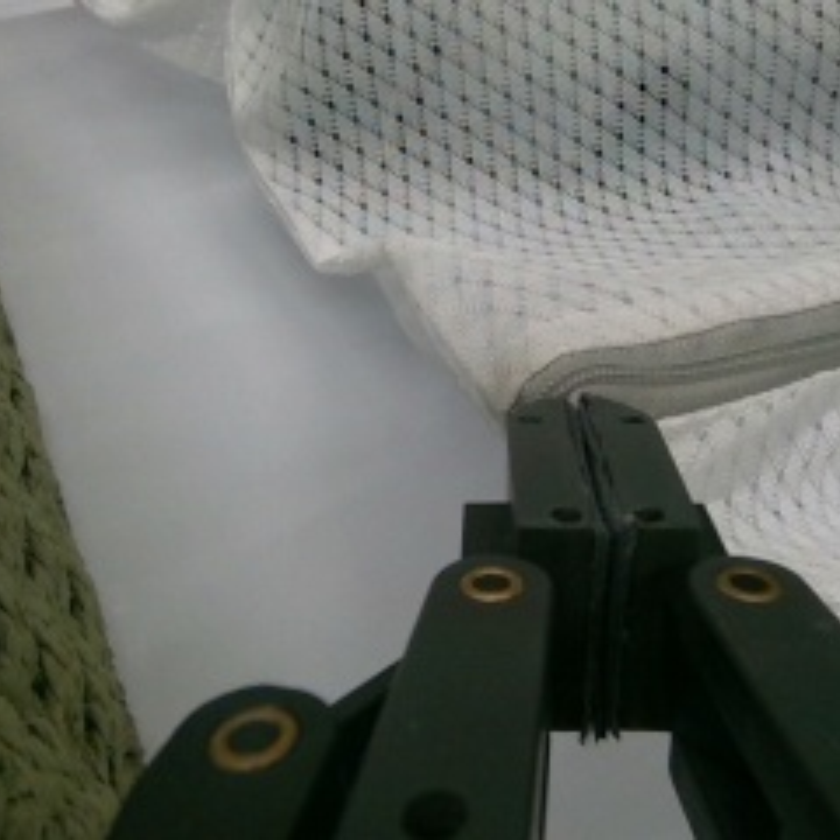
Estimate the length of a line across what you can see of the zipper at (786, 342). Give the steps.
Real size ≈ 1.5 cm
Edge pixels: (781, 315), (794, 381)
Size in pixels = √((794 − 781)² + (381 − 315)²) = 67 px
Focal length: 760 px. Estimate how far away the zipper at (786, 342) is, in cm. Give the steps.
Depth = focal length × real size ÷ size in pixels = 760 × 1.5 ÷ 67 = 17.0 cm
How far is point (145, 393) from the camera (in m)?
0.189
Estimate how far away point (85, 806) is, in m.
0.094
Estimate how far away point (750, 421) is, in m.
0.162
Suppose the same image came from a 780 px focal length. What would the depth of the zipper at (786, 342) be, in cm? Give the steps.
Depth = focal length × real size ÷ size in pixels = 780 × 1.5 ÷ 67 = 17.5 cm
